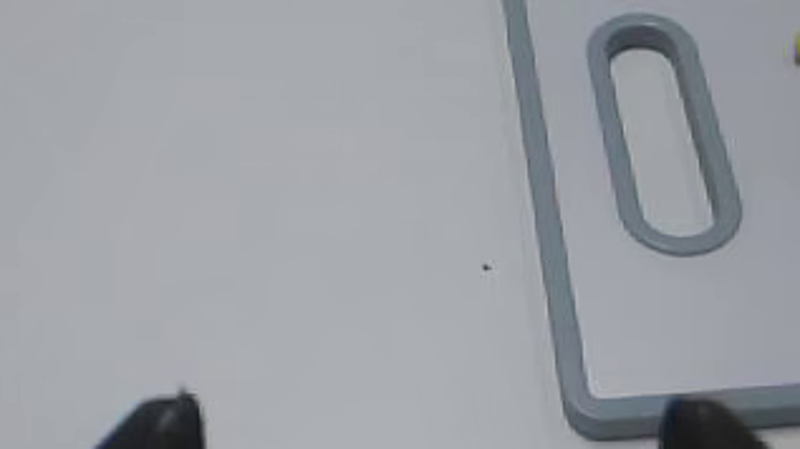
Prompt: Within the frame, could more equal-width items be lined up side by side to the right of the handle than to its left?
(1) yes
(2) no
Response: 2

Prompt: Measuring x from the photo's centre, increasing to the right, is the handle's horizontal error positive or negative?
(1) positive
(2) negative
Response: 1

